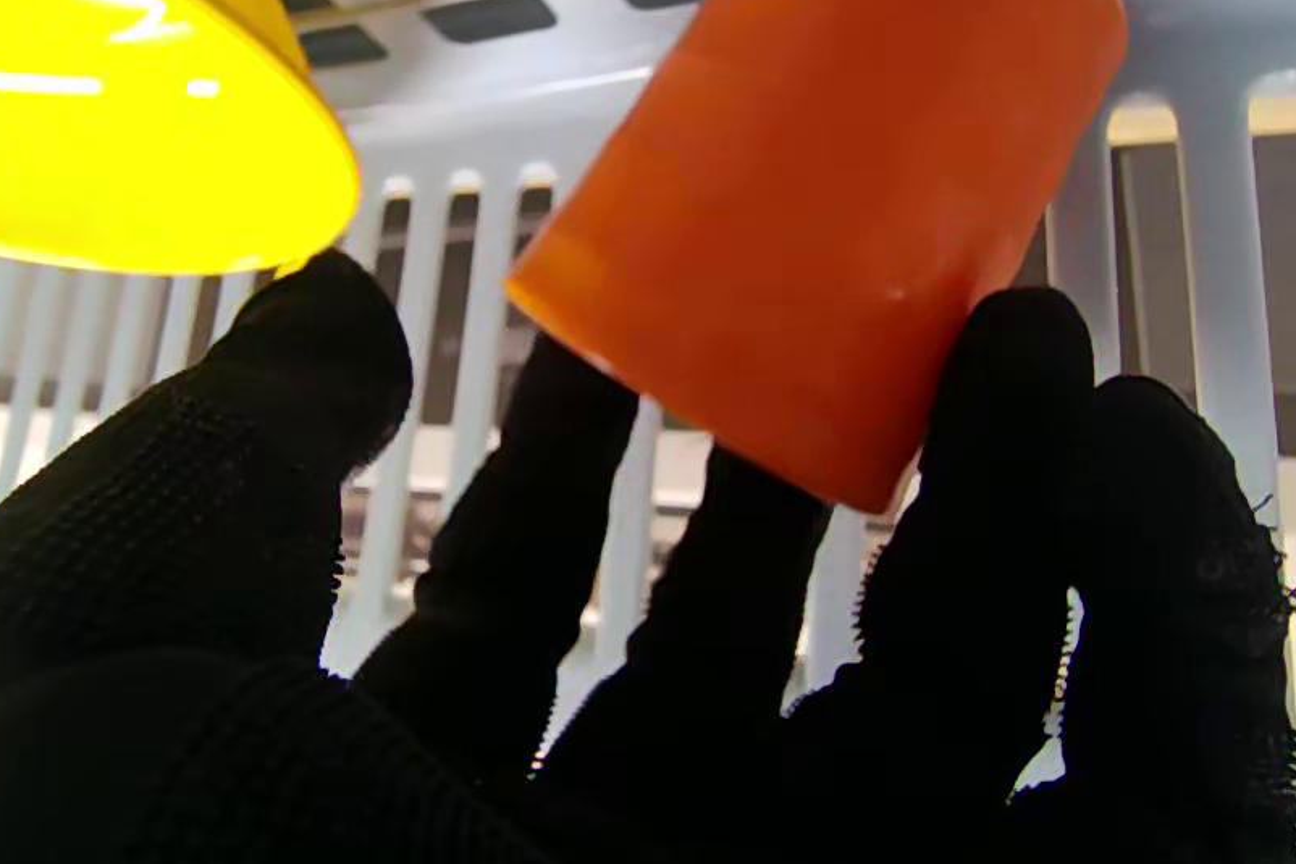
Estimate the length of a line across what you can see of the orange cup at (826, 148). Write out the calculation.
Real span: about 5.4 cm
Edges: (665, 60), (1022, 255)
Span in the image = sqrt((1022 - 665)^2 + (255 - 60)^2) = 407 px
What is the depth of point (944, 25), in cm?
11.5
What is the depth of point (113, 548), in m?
0.065
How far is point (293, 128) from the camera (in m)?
0.152
